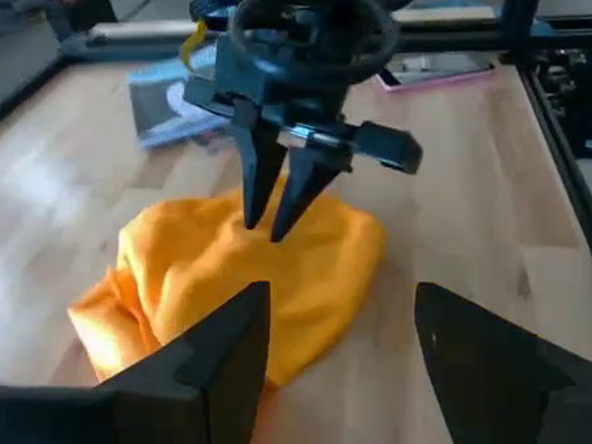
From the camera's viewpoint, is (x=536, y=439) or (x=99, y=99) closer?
(x=536, y=439)

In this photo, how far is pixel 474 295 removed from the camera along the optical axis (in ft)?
1.102

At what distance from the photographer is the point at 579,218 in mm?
379

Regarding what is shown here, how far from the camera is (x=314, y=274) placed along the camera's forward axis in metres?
0.342

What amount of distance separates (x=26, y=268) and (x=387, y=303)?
0.346m

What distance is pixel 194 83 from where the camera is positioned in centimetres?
33.8

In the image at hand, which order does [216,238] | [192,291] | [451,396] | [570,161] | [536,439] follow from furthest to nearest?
[570,161] → [216,238] → [192,291] → [451,396] → [536,439]

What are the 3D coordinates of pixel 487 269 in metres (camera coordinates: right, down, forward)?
(0.162, 0.040, 0.352)

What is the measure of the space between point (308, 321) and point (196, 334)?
0.251 meters

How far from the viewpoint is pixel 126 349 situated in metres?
0.305

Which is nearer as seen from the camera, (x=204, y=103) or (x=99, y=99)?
(x=204, y=103)

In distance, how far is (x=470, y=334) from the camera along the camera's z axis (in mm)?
76

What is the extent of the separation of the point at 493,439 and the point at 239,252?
276 millimetres

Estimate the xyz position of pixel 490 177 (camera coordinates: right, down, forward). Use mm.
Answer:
(202, -46, 433)

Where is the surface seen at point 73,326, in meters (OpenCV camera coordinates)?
(-0.189, 0.089, 0.355)

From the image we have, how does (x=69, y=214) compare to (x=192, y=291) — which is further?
(x=69, y=214)

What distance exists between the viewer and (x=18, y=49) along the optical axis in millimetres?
3411

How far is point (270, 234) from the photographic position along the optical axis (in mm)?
349

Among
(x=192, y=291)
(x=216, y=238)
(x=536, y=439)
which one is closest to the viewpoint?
(x=536, y=439)

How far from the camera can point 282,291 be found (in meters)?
0.334

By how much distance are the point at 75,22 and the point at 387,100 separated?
3.165 m

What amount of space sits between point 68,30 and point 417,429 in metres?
3.477

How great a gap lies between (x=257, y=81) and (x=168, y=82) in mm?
443
